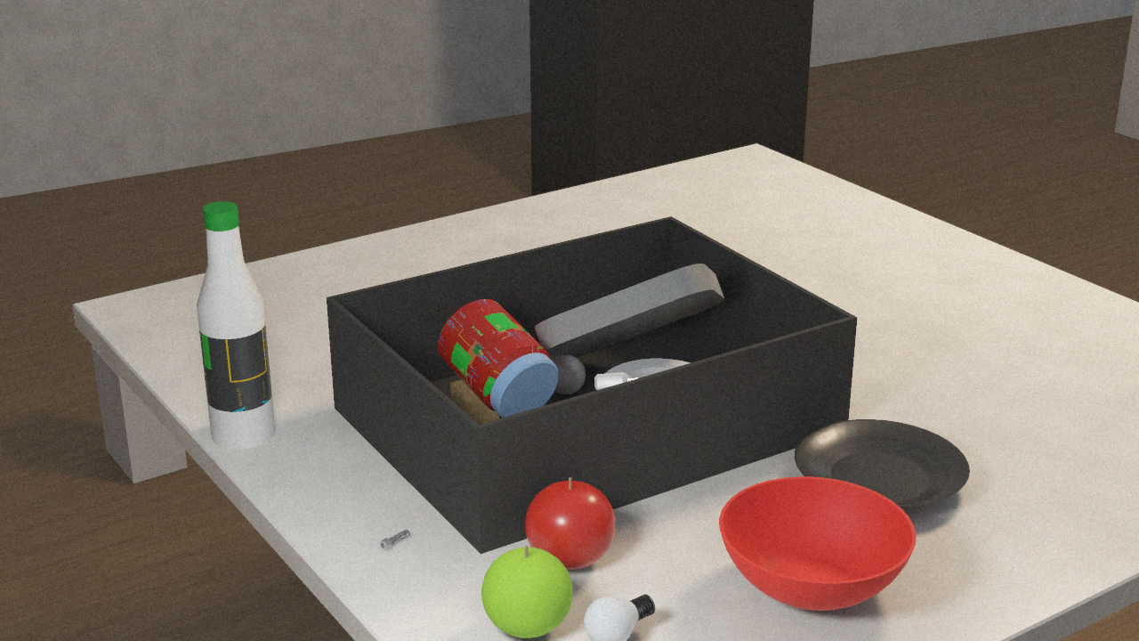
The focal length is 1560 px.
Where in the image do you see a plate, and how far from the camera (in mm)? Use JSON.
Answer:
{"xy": [885, 459], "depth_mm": 1435}

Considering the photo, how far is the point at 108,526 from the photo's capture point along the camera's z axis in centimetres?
258.2

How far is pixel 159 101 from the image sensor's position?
4067 mm

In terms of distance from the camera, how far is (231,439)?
57.37 inches

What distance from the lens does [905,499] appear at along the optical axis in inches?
54.09

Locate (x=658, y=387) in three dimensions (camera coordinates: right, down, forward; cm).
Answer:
(7.6, 5.8, 134.1)

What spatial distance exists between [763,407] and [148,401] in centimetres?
62.9

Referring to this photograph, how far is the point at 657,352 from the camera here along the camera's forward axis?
1.64 meters

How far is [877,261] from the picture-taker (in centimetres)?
186.7

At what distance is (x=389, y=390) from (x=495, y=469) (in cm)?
16.7

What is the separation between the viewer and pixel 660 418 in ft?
4.45

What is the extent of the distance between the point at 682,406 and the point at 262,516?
14.98 inches

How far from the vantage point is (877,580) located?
3.880 ft

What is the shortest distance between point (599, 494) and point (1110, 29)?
4727 millimetres

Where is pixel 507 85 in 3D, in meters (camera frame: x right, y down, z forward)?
(-0.180, -0.685, 4.535)

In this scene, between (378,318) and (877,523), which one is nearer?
(877,523)

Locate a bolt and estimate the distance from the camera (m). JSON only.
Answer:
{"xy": [393, 539], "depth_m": 1.312}

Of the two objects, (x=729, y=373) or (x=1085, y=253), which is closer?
(x=729, y=373)

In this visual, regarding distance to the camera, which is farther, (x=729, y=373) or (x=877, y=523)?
(x=729, y=373)
